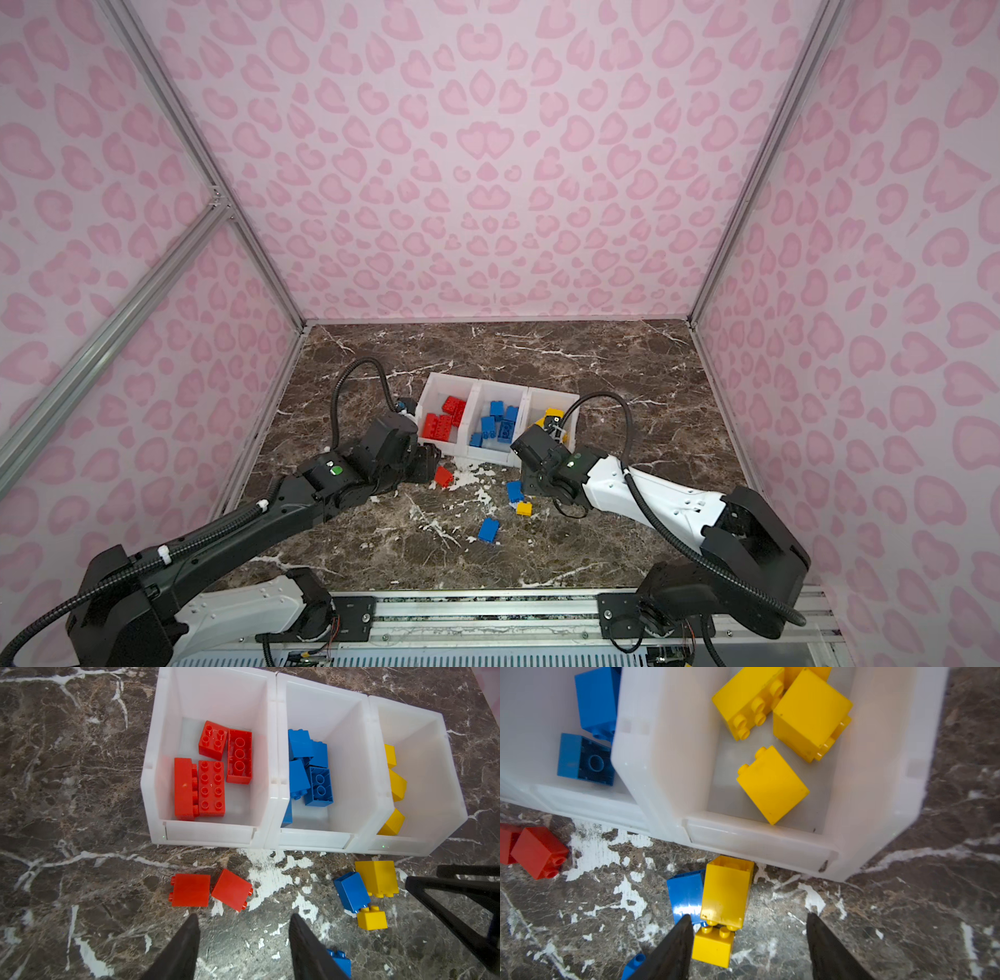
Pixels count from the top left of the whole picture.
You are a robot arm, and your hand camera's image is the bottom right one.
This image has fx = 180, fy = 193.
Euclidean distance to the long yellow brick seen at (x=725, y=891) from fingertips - 3.4 centimeters
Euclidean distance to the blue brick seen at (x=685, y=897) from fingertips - 7.3 centimeters
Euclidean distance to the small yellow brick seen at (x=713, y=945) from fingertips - 7.1 centimeters
